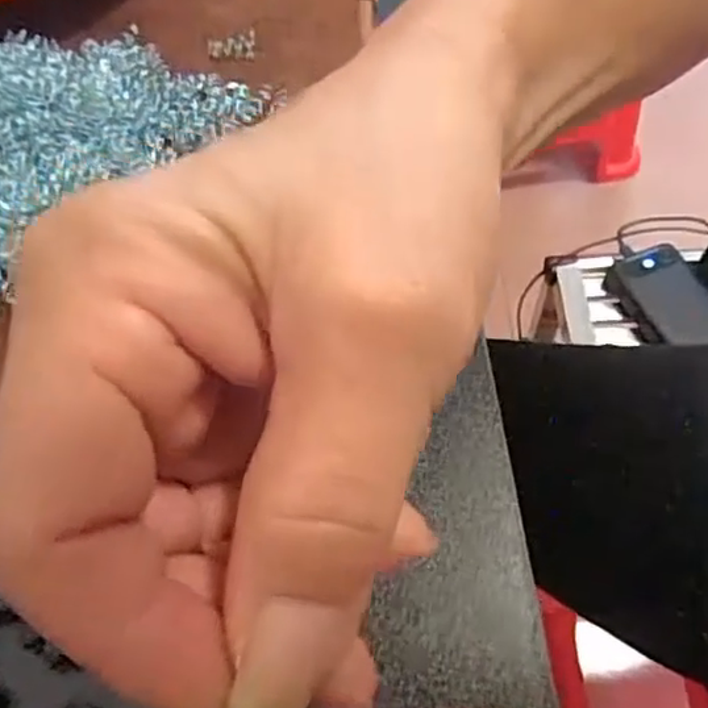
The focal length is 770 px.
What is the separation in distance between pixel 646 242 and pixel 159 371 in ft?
2.52

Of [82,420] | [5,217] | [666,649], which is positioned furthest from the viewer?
[666,649]

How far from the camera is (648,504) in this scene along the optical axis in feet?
1.59

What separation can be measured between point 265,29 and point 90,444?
26.9cm

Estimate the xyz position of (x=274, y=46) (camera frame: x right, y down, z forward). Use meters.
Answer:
(-0.034, -0.129, 0.321)

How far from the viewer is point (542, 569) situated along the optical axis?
490 millimetres

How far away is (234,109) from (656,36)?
0.15 metres

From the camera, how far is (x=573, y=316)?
2.502 ft

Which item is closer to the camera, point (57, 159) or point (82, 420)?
point (82, 420)

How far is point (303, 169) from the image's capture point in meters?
0.12

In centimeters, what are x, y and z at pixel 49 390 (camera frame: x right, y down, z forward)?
(-4.0, 0.5, 10.1)

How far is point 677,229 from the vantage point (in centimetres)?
79.8

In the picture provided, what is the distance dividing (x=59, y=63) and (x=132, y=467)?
0.23 meters

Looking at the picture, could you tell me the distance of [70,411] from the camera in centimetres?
10.1

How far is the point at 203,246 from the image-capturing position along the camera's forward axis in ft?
0.36

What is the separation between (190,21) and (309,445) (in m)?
0.28

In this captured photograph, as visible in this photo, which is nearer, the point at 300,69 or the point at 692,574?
the point at 300,69

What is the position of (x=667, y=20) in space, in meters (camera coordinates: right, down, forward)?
(0.082, -0.088, 0.203)

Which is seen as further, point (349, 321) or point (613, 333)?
point (613, 333)

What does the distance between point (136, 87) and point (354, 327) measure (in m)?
0.22

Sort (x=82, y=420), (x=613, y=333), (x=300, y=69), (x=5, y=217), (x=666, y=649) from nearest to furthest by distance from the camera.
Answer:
(x=82, y=420), (x=5, y=217), (x=300, y=69), (x=666, y=649), (x=613, y=333)

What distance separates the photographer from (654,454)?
489 mm

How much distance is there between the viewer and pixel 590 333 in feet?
2.48
